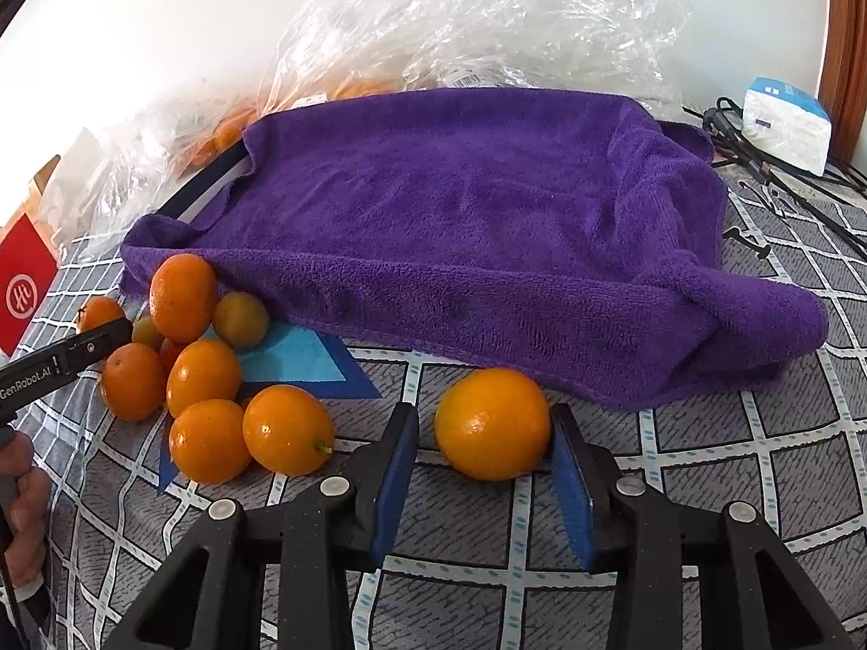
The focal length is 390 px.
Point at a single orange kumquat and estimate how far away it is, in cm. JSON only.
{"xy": [492, 423], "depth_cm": 10.0}
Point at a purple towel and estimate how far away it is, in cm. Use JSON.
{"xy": [474, 228], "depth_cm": 18.6}
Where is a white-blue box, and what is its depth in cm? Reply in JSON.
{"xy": [785, 122], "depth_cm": 22.2}
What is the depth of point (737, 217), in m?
0.18
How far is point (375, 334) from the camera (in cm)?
14.8
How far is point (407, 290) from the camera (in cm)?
12.8
